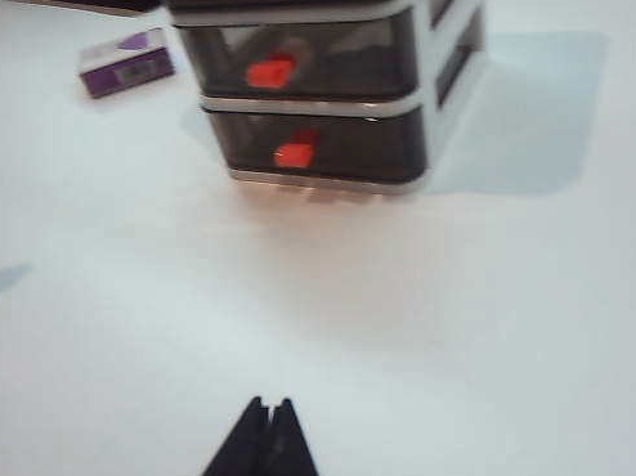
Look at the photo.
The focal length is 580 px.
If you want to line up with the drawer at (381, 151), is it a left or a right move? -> right
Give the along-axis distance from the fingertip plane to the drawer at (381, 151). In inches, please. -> 8.2
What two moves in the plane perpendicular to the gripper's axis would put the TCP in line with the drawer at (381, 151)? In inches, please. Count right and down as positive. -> 1.3, 2.2
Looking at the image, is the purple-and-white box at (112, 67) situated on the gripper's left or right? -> left
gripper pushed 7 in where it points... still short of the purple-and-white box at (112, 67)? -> Yes
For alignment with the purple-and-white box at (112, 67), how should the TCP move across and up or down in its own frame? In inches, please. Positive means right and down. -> -7.0, 3.2
